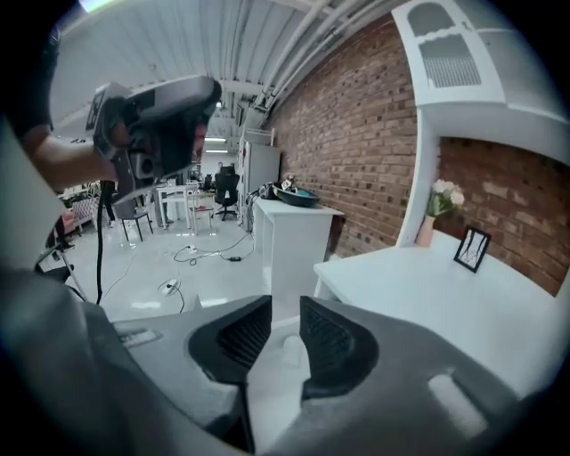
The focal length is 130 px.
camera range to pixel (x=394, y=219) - 27.0in
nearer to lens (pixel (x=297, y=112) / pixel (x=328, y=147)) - Pixel (x=328, y=147)
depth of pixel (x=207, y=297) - 36.2in
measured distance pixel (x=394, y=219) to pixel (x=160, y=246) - 99.5in
